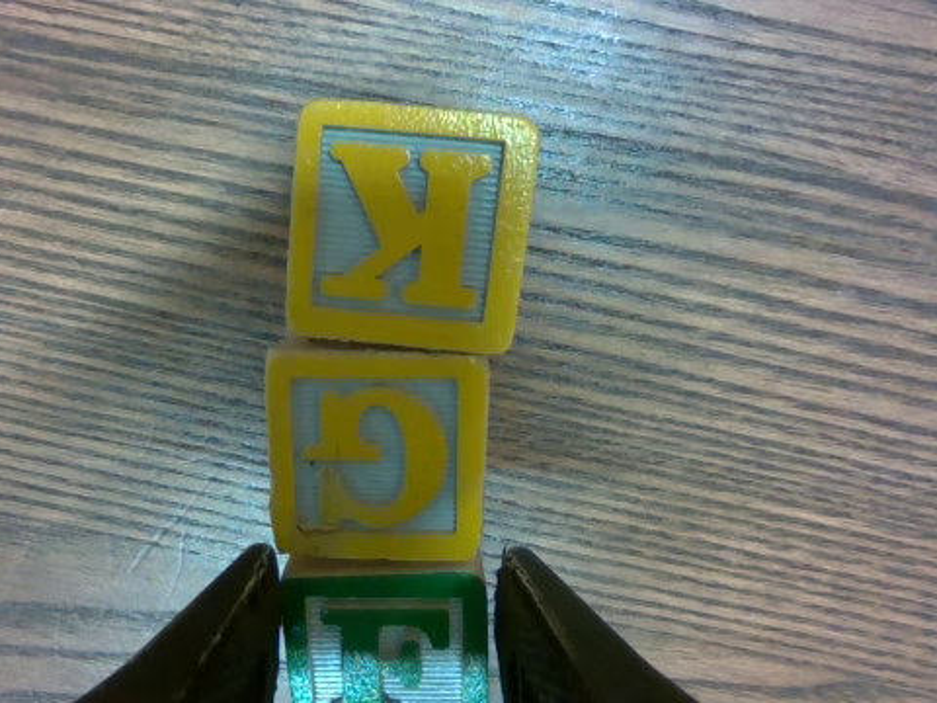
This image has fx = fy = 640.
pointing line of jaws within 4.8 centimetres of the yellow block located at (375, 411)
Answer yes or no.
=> yes
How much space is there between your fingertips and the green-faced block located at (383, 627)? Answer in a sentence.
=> Distance from the claw tips to the green-faced block located at (383, 627) is estimated at 0.009 metres.
